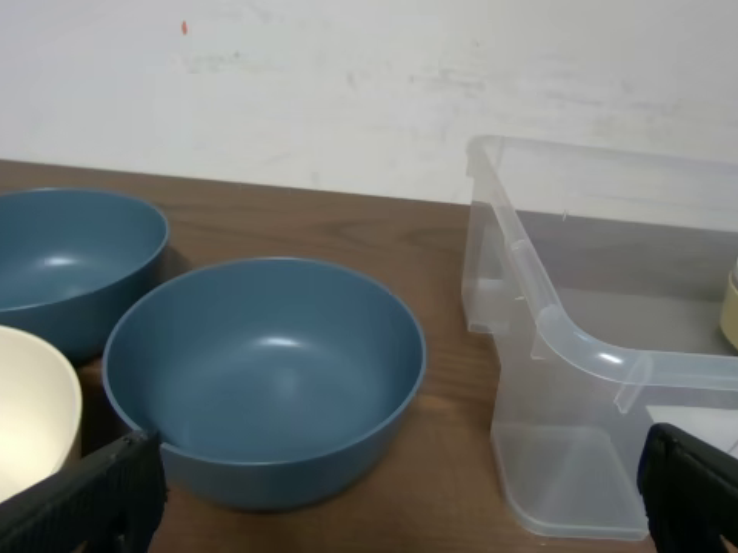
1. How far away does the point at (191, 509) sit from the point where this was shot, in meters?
Depth: 0.256 m.
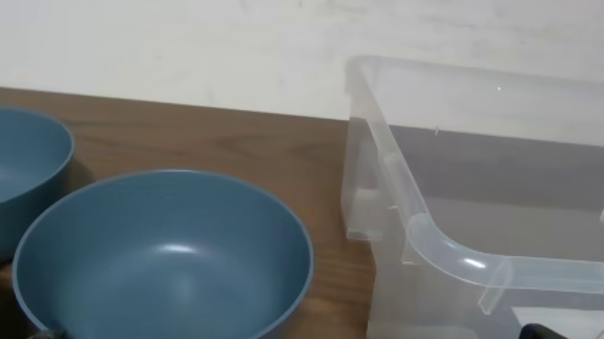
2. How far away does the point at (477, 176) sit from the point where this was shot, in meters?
Depth: 0.461 m.
